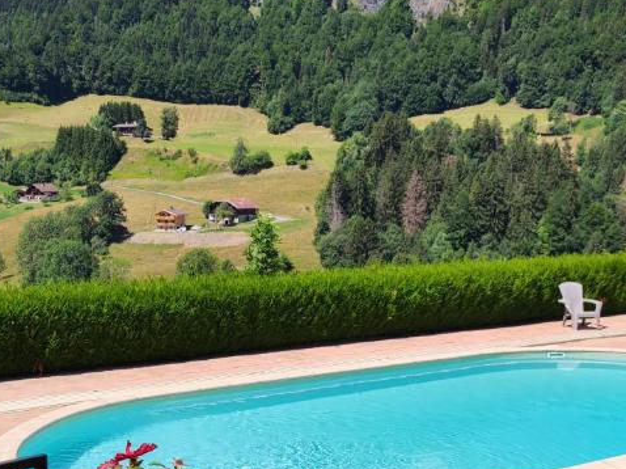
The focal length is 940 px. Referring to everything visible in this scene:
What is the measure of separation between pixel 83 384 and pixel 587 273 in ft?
30.1

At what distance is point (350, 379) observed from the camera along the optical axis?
481 inches

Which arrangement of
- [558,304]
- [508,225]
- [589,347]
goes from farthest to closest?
[508,225] → [558,304] → [589,347]

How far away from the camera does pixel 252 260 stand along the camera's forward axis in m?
47.3

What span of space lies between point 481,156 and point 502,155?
5.78 meters

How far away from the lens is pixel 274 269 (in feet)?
167

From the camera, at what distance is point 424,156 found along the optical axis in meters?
64.8

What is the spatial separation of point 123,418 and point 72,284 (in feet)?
9.83

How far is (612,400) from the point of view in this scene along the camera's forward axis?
39.4ft

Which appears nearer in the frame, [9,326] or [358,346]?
[9,326]

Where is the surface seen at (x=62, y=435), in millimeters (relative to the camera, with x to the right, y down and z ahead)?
(-2563, 2057, 9507)

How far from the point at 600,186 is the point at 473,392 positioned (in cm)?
5026

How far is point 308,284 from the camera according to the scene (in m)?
13.7

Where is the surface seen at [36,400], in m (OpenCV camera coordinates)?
(-3.07, 1.84, 10.34)

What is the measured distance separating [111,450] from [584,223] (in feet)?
145

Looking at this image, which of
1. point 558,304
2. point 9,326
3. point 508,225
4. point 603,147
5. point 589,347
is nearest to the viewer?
point 9,326

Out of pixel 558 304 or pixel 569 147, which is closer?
pixel 558 304

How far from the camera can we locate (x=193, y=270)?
60.2m

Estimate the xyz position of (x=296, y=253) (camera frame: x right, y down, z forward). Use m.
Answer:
(-1.13, 1.37, 65.88)

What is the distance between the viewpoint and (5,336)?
37.5 ft

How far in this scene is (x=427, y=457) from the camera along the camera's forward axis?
387 inches

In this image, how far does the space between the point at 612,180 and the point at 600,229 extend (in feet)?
39.5

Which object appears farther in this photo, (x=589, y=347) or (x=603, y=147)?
(x=603, y=147)
